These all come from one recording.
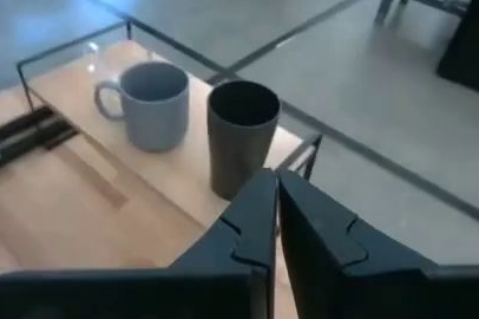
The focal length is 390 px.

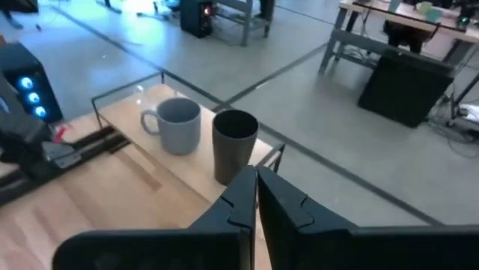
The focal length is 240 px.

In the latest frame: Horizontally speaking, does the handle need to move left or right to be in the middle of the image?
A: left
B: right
B
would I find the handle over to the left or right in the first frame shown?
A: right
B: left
B
